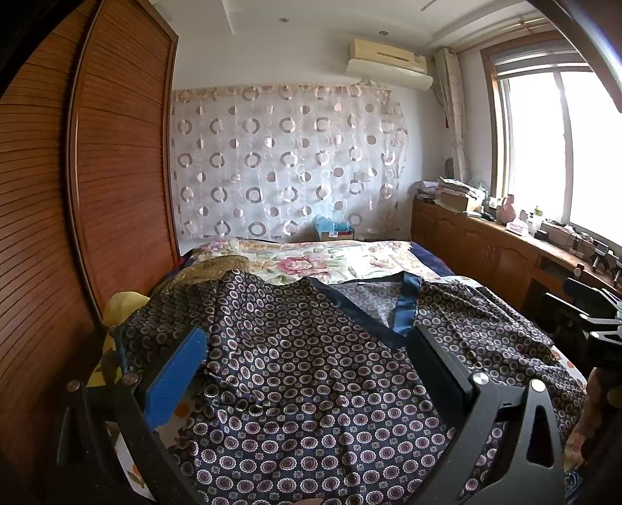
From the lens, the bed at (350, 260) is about 126.7 cm away.
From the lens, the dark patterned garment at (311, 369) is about 27.1 cm away.
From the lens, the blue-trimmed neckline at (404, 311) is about 38.4 cm away.
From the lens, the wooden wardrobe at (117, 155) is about 61.4 cm away.
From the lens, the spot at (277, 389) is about 24.1 cm away.
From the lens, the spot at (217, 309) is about 29.2 cm away.
